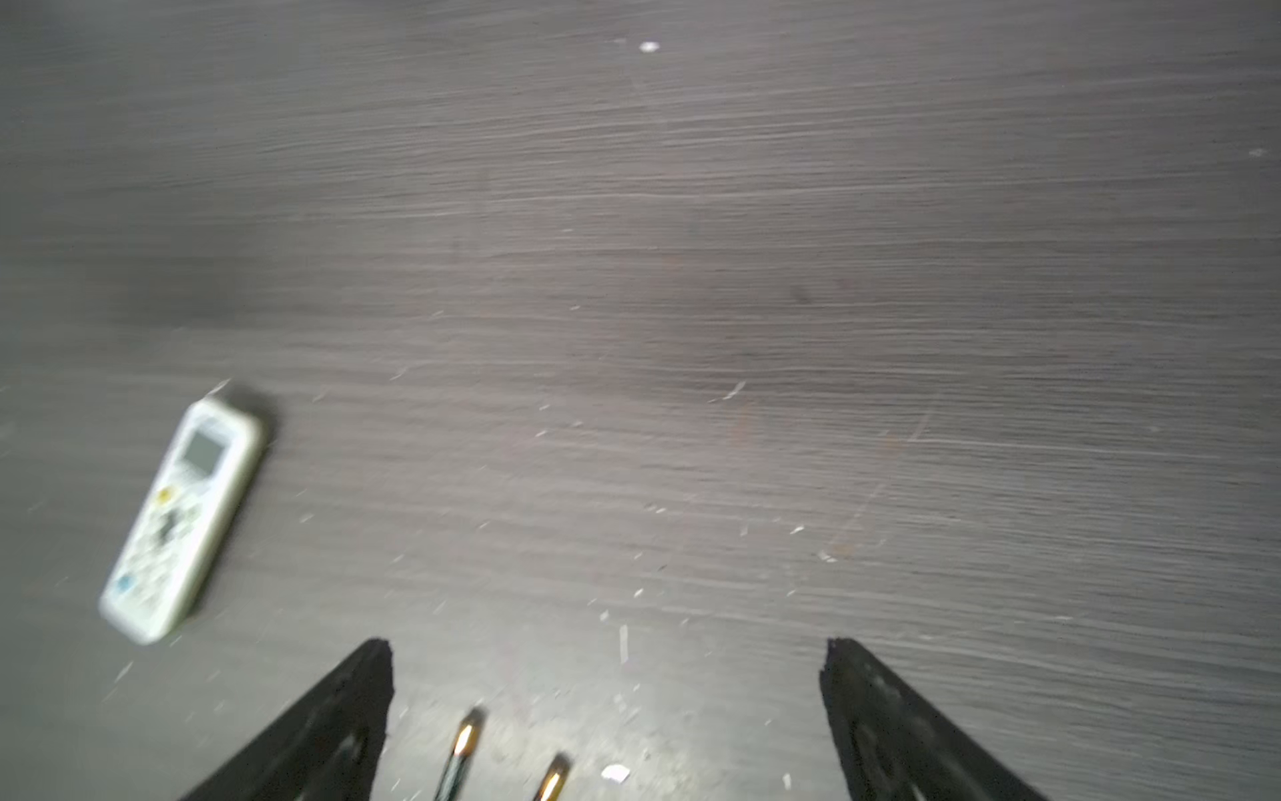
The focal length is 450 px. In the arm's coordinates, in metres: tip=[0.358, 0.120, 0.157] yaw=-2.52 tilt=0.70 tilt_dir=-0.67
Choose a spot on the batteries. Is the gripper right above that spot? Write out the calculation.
Batteries: at (461, 749)
Spot straight below the gripper: (672, 565)
Offset right in the picture ≈ -0.114 m
Offset up in the picture ≈ -0.088 m
Picture right, in the arm's axes = (cos(yaw), sin(yaw)) = (cos(-2.52), sin(-2.52)) = (-0.813, -0.582)
Picture up, in the arm's axes = (-sin(yaw), cos(yaw)) = (0.582, -0.813)
Move = offset right × picture right + offset up × picture up = -0.114 × (-0.813, -0.582) + (-0.088) × (0.582, -0.813) = (0.041, 0.138) m
New position = tip + move = (0.358, 0.120) + (0.041, 0.138) = (0.399, 0.258) m
Length of the move = √(0.041² + 0.138²) = 0.144 m
Lined up (within 0.02 m)? 0.144 ≥ 0.02, so no
